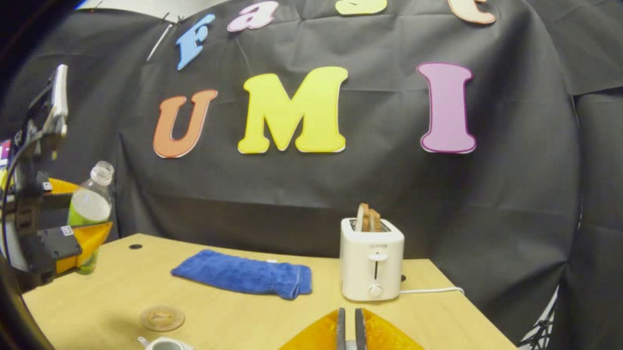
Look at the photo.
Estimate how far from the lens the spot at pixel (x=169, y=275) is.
21.9 in
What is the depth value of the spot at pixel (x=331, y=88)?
28.7 in
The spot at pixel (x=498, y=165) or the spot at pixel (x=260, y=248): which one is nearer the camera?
the spot at pixel (x=498, y=165)
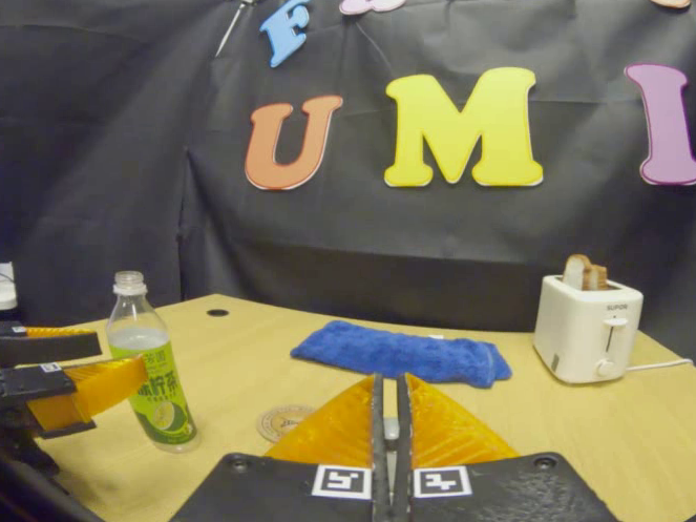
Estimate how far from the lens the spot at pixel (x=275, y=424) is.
14.4 in
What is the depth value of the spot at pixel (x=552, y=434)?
12.0 in
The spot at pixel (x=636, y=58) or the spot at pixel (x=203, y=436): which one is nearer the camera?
the spot at pixel (x=203, y=436)
